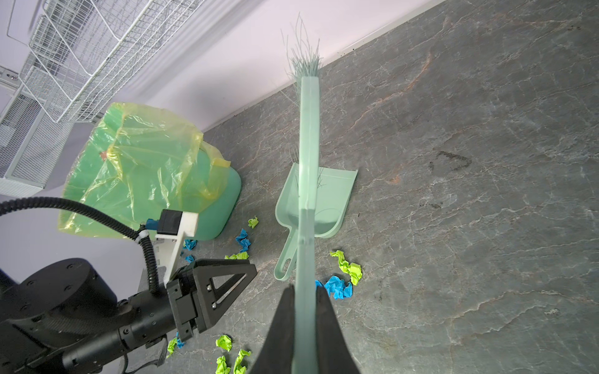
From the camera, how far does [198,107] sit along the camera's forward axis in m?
0.677

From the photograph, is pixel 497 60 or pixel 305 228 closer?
pixel 305 228

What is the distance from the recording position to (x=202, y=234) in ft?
1.595

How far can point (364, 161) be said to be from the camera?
1.212 feet

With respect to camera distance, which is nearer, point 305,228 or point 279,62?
point 305,228

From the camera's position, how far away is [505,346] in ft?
0.716

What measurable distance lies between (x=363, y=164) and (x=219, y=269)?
272 millimetres

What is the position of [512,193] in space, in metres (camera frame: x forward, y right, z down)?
(0.252, 0.251, 0.015)

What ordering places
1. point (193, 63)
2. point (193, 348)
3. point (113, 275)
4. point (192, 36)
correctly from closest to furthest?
point (193, 348)
point (192, 36)
point (193, 63)
point (113, 275)

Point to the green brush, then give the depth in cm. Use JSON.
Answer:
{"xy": [308, 162], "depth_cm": 9.5}

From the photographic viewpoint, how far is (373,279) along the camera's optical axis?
304mm

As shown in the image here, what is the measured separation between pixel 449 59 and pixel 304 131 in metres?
0.381

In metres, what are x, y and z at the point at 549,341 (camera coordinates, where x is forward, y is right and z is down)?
(0.204, 0.240, 0.148)

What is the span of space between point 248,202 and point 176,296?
10.68 inches

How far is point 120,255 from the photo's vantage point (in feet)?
2.289

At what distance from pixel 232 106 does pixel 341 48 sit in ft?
1.211

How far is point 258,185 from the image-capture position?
0.500 meters

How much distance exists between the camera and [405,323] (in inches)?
10.59
